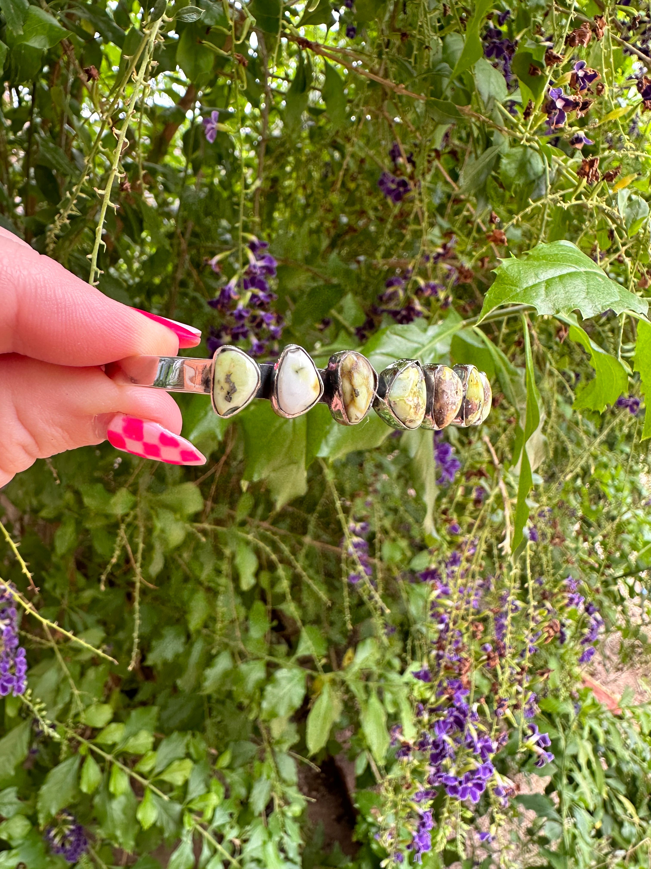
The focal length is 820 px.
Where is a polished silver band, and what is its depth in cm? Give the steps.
Location: (324, 386)
Opposite edges: (105, 368), (490, 399)
Apparent span = √((490 - 105)² + (399 - 368)²) = 386 px
Real span ≈ 6.5 cm
Distance = focal length · real span / apparent span = 820 · 6.5 / 386 = 13.8 cm
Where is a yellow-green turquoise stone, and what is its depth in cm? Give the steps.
Location: (357, 386)
Opposite edges: (355, 353), (358, 421)
Apparent span = √((358 - 355)² + (421 - 353)²) = 68 px
Real span ≈ 1.2 cm
Distance = focal length · real span / apparent span = 820 · 1.2 / 68 = 14.5 cm
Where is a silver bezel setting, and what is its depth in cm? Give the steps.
Location: (275, 383)
Opposite edges: (289, 419), (295, 344)
Apparent span = √((295 - 289)² + (419 - 344)²) = 75 px
Real span ≈ 1.2 cm
Distance = focal length · real span / apparent span = 820 · 1.2 / 75 = 13.1 cm
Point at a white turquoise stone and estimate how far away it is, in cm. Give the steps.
Location: (297, 382)
Opposite edges: (296, 415), (298, 347)
Apparent span = √((298 - 296)² + (415 - 347)²) = 68 px
Real span ≈ 1.1 cm
Distance = focal length · real span / apparent span = 820 · 1.1 / 68 = 13.3 cm
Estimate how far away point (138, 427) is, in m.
0.138
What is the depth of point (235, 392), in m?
0.131
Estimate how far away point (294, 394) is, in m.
0.134
